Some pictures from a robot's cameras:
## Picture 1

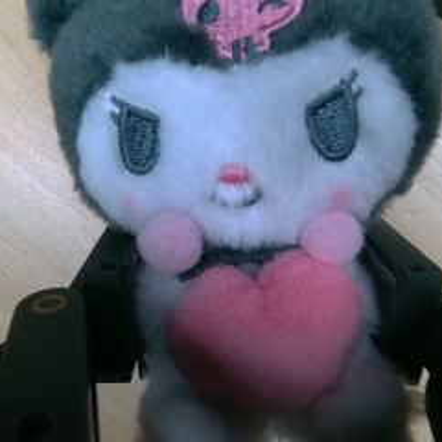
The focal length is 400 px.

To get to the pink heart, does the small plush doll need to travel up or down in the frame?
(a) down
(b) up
a
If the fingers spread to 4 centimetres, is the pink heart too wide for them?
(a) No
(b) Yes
a
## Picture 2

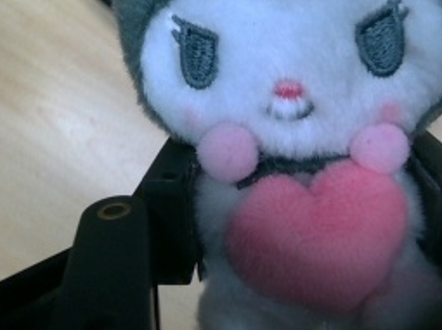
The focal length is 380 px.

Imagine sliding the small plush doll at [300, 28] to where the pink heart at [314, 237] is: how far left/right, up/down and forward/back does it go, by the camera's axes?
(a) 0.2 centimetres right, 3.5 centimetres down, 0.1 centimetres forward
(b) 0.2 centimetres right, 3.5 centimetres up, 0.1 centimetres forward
a
